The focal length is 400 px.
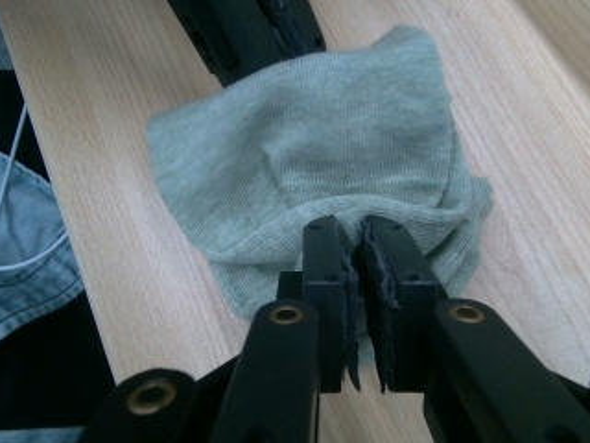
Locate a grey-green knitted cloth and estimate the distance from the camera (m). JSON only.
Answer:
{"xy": [323, 146], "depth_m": 0.091}

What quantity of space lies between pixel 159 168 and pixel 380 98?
52 mm

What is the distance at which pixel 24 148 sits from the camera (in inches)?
9.04

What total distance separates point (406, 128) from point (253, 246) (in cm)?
4.3

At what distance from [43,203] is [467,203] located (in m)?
0.220

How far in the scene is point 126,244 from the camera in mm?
132

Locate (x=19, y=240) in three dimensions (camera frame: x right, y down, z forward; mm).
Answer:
(-144, 10, 216)

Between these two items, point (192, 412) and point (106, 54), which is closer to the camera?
point (192, 412)

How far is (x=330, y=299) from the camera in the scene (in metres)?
0.067

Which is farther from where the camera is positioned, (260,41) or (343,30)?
(343,30)

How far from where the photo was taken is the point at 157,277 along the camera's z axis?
0.128 m

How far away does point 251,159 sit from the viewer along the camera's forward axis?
0.302 ft

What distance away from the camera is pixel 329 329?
68 mm

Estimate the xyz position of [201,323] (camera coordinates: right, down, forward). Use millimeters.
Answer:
(-28, 31, 123)

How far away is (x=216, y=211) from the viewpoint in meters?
0.094

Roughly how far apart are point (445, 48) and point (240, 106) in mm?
90

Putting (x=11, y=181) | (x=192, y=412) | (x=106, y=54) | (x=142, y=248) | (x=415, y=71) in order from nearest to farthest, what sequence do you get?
1. (x=192, y=412)
2. (x=415, y=71)
3. (x=142, y=248)
4. (x=106, y=54)
5. (x=11, y=181)

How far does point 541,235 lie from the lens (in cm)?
11.7
